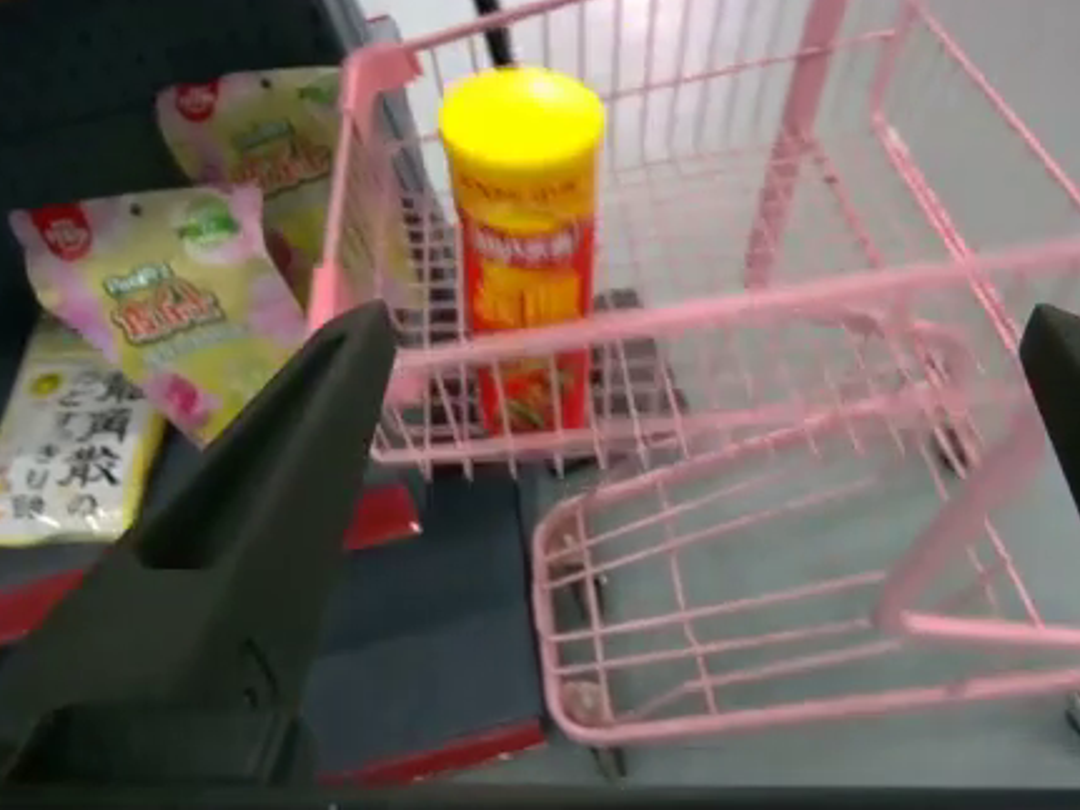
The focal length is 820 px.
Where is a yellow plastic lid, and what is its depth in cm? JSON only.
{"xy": [519, 116], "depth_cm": 34.1}
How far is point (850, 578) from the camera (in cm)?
103.1
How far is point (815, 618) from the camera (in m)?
0.997
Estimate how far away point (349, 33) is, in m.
0.672
